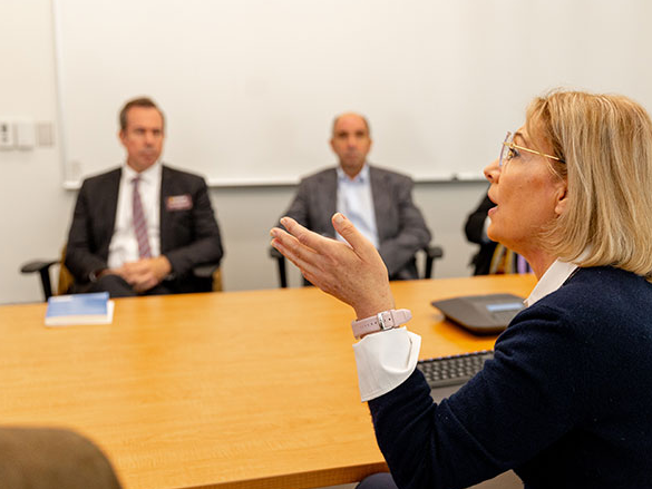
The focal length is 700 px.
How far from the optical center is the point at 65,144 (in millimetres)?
3838

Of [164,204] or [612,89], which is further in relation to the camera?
[612,89]

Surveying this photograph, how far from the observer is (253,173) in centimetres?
410

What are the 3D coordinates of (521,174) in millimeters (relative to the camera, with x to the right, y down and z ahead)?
(343, -124, 1213)

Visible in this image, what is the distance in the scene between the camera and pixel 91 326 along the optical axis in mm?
2017

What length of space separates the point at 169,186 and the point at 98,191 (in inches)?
13.6

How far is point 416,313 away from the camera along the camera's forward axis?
2114mm

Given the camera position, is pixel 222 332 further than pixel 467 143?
No

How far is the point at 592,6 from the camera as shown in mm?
4339

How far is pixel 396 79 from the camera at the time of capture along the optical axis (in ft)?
13.6

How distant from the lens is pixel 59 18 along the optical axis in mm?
3729

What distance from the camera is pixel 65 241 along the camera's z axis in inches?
156

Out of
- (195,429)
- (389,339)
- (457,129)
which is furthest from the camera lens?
(457,129)

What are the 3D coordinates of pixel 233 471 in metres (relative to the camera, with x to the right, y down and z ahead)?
(-0.16, 0.39, 1.19)

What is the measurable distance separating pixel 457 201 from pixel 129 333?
285 centimetres

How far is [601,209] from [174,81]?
126 inches

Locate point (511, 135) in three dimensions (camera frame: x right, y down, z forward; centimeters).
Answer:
(34, -20, 128)

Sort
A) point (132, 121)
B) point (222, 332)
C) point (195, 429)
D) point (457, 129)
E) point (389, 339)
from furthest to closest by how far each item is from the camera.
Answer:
point (457, 129) > point (132, 121) > point (222, 332) > point (195, 429) > point (389, 339)

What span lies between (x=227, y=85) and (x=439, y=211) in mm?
1509

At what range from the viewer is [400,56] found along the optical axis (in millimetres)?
4135

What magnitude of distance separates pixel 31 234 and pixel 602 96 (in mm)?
3482

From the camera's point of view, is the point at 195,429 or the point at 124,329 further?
the point at 124,329

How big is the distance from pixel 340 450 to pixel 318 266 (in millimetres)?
363
